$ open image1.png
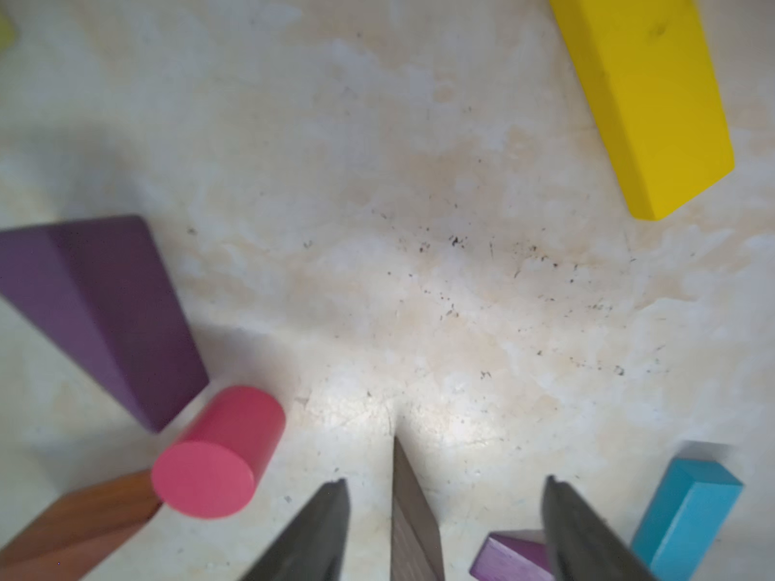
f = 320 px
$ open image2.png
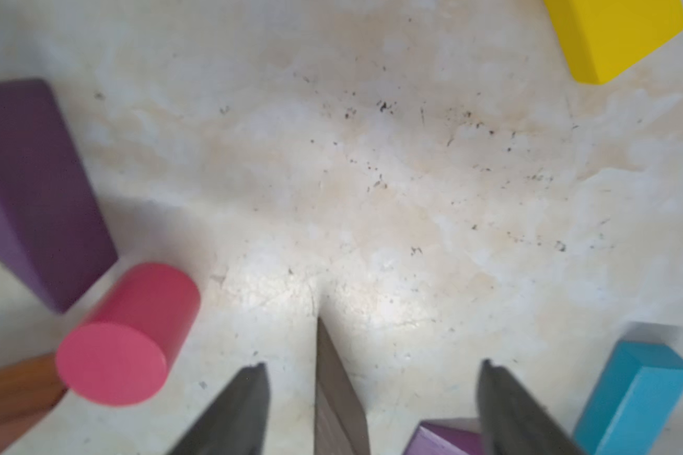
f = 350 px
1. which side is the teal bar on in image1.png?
right
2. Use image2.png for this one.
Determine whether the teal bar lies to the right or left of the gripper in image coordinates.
right
